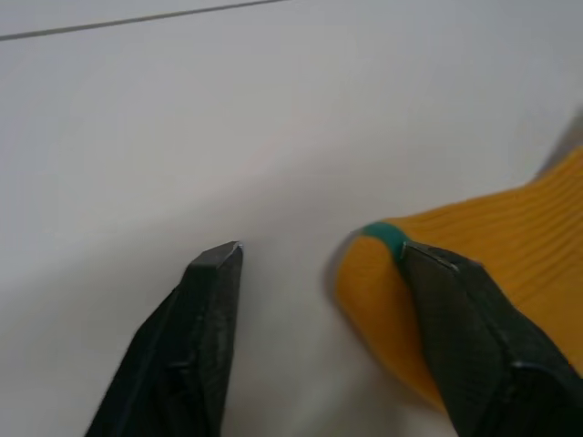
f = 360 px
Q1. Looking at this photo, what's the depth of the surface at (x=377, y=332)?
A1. The surface at (x=377, y=332) sits about 3.5 in away.

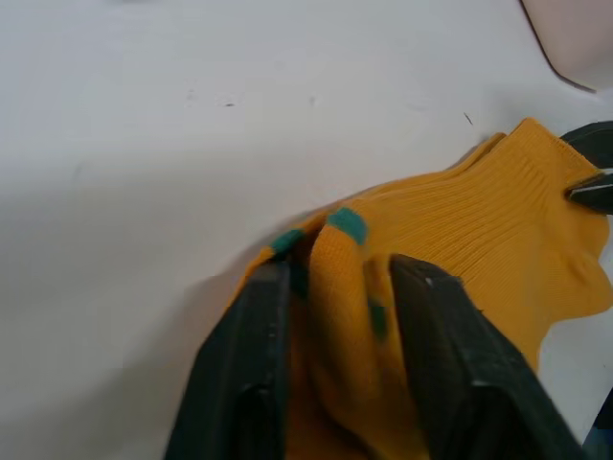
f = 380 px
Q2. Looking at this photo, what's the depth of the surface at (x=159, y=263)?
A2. The surface at (x=159, y=263) sits about 3.5 in away.

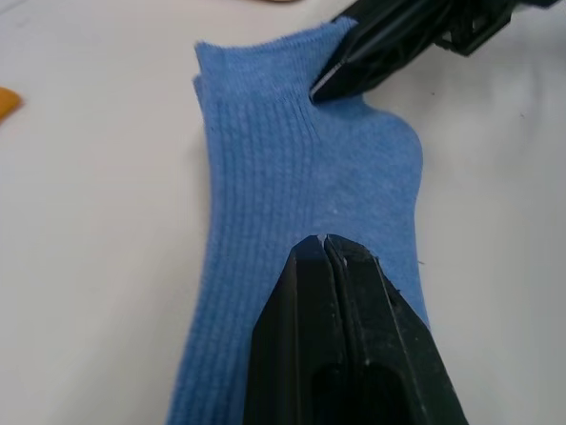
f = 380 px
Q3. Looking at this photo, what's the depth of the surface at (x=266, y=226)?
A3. The surface at (x=266, y=226) sits about 4.7 in away.

